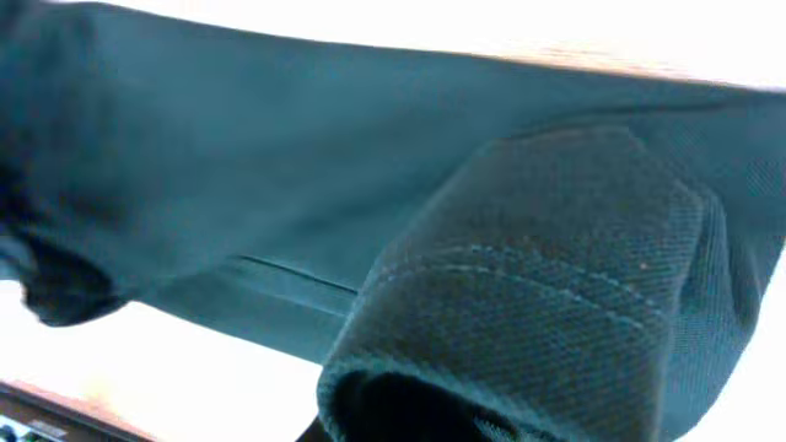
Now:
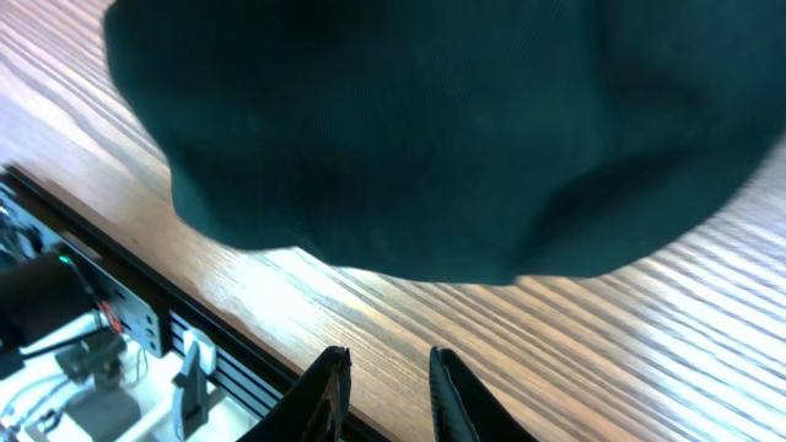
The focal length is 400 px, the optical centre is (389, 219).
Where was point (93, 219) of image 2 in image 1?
[57, 401]
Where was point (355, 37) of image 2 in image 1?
[173, 219]
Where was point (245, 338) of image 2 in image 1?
out of view
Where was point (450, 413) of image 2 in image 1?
on the gripper
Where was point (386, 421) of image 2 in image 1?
out of view
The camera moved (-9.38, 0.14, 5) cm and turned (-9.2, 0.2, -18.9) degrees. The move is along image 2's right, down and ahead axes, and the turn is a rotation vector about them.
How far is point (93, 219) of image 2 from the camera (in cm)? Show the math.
In image 1: (57, 401)
Lens distortion: small
Without the rotation = (57, 401) rotated by (9.2, -0.2, 18.9) degrees = (37, 219)
Parallax in x = 37 - 93 = -56 px
Pixels from centre = 37 - 389 = -352 px
Depth = (focal length * move right - pixels from centre * move ahead) / parallax = (400 * (-9.38) - (-352) * 5) / (-56) = (-3752 - (-1760)) / (-56) = -1992 / (-56) = 35.6 cm
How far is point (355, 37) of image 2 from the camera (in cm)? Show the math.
In image 1: (173, 219)
Lens distortion: small
Without the rotation = (173, 219) rotated by (9.2, -0.2, 18.9) degrees = (188, 82)
Parallax in x = 188 - 355 = -167 px
Pixels from centre = 188 - 389 = -201 px
Depth = (focal length * move right - pixels from centre * move ahead) / parallax = (400 * (-9.38) - (-201) * 5) / (-167) = (-3752 - (-1005)) / (-167) = -2747 / (-167) = 16.4 cm
